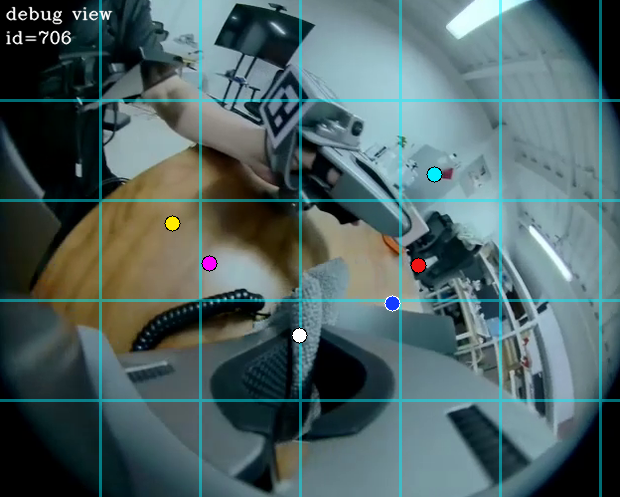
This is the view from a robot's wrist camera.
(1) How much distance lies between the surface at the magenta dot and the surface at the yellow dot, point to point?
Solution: 57 millimeters.
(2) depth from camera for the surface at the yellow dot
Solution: 114 millimeters.
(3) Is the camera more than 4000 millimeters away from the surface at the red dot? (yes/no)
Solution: No.
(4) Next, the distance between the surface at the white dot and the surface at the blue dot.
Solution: 259 millimeters.
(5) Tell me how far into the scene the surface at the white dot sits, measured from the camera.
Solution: 85 millimeters.
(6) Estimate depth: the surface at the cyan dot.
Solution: 1570 millimeters.
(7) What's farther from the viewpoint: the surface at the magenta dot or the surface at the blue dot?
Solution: The surface at the blue dot.
